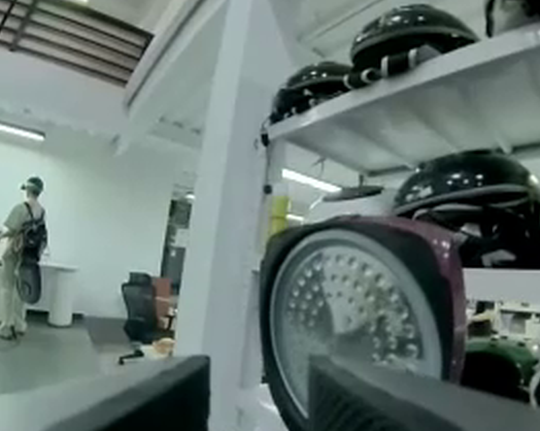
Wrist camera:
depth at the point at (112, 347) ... 3.39 metres
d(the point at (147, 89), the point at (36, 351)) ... 2.72 metres
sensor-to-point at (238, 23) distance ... 1.14 metres
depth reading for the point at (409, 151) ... 1.05 metres
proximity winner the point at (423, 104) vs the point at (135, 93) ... The point at (423, 104)
